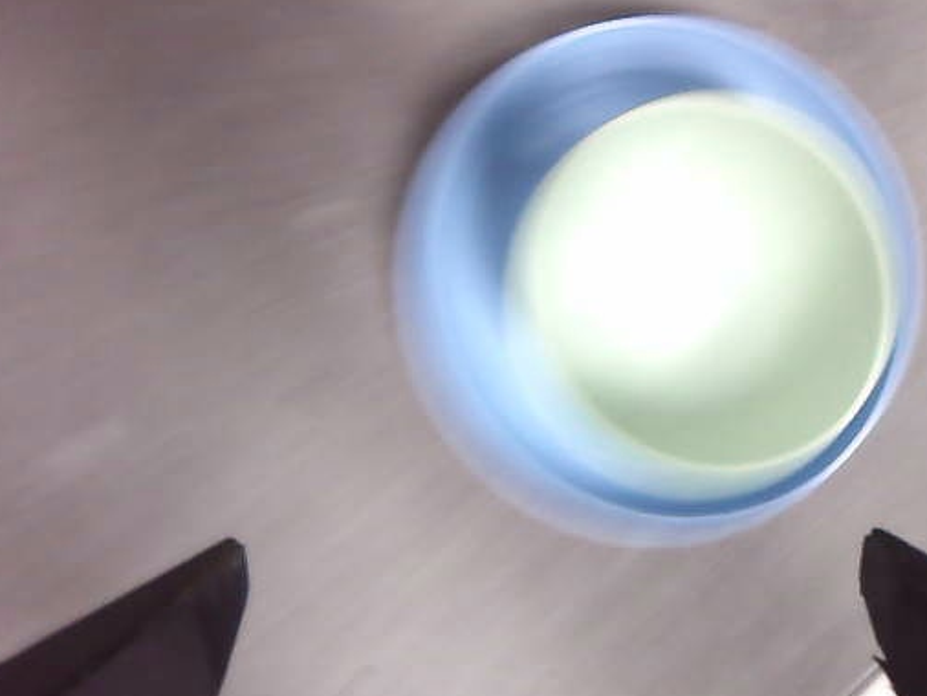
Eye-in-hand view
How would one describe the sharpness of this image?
Noticeably blurred, apparently by motion.
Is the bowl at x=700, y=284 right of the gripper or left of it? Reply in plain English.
right
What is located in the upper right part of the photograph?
It is a blue, bowl-like container with a pale green one nested inside it.
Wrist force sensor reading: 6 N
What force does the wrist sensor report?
6 N
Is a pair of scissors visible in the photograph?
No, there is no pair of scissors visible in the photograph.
